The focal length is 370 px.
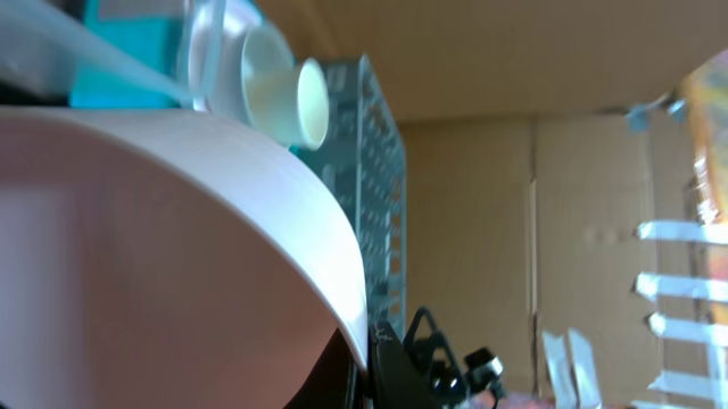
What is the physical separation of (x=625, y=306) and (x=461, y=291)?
43.0cm

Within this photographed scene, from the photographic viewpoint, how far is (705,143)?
1.004 m

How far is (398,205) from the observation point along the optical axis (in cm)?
92.3

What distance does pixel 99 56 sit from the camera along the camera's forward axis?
13.5cm

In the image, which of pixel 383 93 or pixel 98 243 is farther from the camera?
pixel 383 93

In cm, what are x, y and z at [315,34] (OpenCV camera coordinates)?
(-8.5, -29.5, 63.4)

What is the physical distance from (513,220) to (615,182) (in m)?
0.301

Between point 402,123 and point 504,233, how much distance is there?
0.468 meters

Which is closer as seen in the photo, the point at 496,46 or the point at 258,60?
the point at 258,60

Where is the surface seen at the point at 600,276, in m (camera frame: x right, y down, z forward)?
(0.649, 0.196, 1.012)

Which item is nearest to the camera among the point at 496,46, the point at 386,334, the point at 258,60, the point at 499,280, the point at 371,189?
the point at 386,334

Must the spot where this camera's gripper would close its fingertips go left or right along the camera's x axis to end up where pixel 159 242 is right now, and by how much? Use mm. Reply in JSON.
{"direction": "left", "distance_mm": 66}

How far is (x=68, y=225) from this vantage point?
10.8 centimetres

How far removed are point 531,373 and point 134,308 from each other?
1123 millimetres

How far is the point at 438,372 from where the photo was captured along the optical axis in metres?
0.487

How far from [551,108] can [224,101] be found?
1006 mm

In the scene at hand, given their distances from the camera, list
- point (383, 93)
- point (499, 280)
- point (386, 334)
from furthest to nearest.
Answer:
point (499, 280) > point (383, 93) > point (386, 334)

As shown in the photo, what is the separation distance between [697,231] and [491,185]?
1.775 ft

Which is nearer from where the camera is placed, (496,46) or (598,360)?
(496,46)

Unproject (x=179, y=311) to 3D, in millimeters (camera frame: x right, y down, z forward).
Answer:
(-64, 37, 127)

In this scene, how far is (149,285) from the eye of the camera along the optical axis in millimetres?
124

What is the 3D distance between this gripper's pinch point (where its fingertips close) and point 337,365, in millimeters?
29

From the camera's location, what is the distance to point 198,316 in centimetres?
12.8

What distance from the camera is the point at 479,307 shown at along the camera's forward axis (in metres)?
1.067

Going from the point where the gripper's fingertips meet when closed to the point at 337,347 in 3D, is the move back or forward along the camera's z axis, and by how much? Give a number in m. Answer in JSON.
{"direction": "back", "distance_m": 0.021}

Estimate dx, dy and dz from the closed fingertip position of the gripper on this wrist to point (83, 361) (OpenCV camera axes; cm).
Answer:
(-8.4, 1.4, 1.5)

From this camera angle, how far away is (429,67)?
2.750 ft
